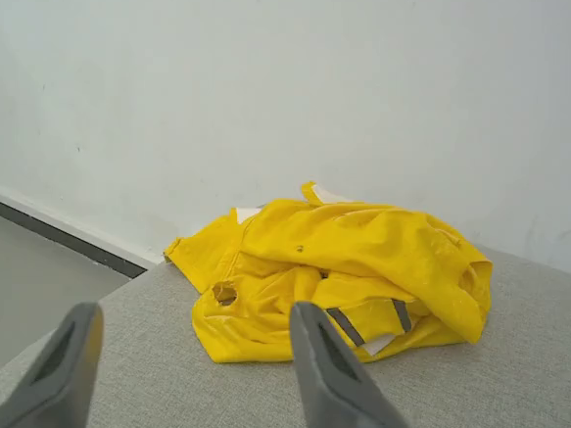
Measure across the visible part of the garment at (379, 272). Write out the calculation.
Actual size ~ 23.5 cm
Edges: (183, 272), (490, 272)
Size in the image = 490 - 183 = 307 px
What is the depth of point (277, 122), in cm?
72.6
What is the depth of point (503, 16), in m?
0.517
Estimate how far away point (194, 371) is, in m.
0.307
